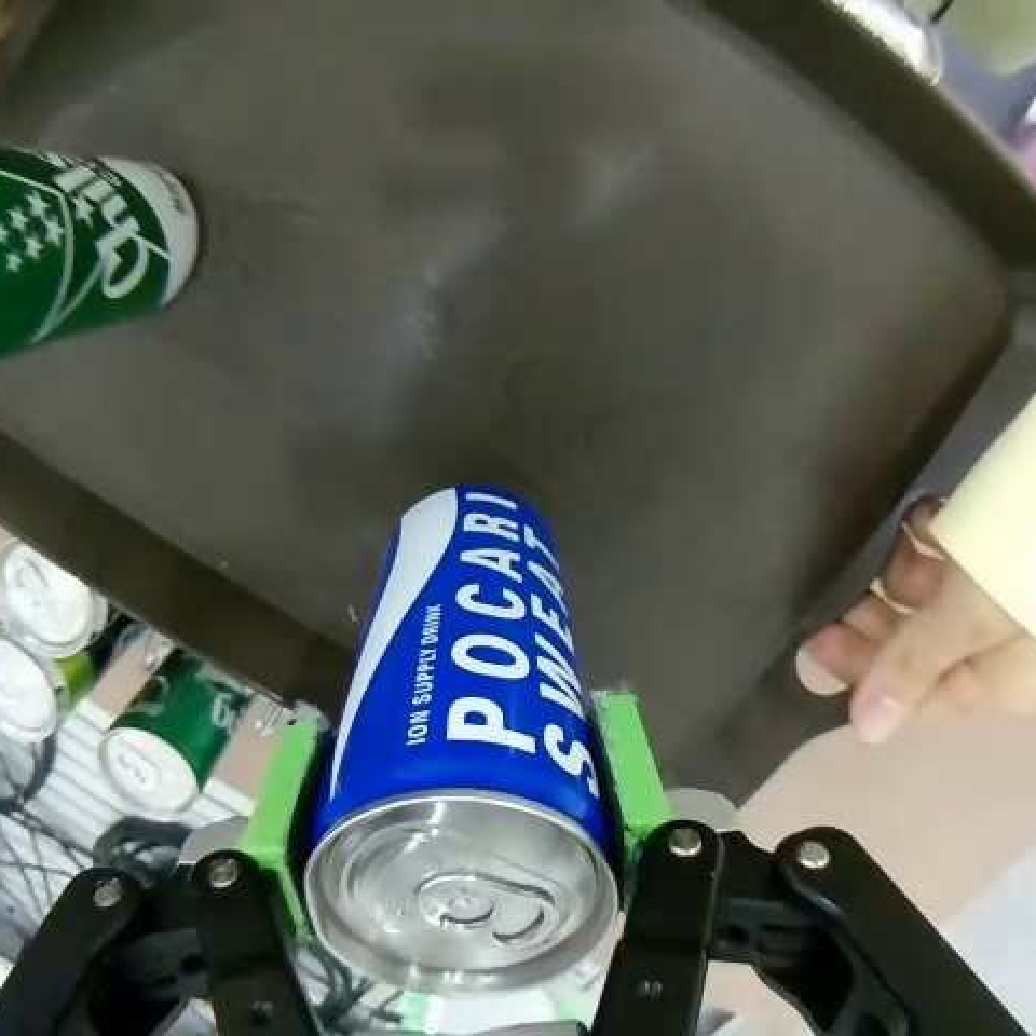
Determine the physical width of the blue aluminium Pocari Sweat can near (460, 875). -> My estimate is 0.043 metres.
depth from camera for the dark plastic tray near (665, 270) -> It's about 0.231 metres away.
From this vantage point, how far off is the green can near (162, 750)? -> Somewhere near 0.302 metres.
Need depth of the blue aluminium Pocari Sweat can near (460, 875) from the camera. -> About 0.107 metres.
